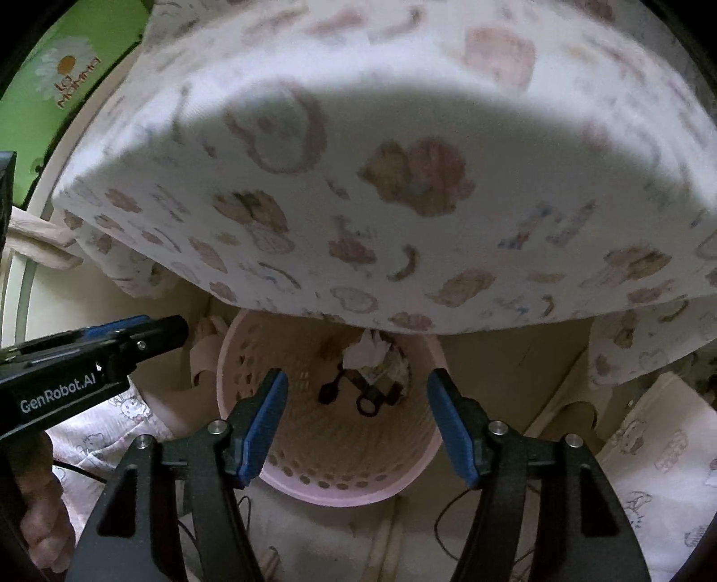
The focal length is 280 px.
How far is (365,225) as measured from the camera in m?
0.10

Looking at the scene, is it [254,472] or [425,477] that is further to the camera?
[425,477]

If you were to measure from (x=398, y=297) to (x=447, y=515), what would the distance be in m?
0.46

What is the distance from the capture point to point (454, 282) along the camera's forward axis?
0.12 meters

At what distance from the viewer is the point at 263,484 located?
0.44m

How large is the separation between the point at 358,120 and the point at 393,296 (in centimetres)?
11.2

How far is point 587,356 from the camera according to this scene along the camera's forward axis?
1.155ft

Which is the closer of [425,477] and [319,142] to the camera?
[319,142]

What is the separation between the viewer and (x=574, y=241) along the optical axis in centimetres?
7.2

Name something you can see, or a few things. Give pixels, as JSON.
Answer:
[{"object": "cable", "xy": [435, 528]}]

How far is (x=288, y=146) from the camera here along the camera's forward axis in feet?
0.23

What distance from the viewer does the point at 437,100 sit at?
48 millimetres

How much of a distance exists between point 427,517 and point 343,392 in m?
0.29

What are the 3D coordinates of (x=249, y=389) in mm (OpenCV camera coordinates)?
(-132, 106, 303)

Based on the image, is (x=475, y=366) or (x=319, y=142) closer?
(x=319, y=142)

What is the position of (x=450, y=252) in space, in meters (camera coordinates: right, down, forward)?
(0.036, -0.019, 0.103)

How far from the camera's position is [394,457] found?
272mm

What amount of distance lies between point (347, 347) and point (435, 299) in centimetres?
29.8
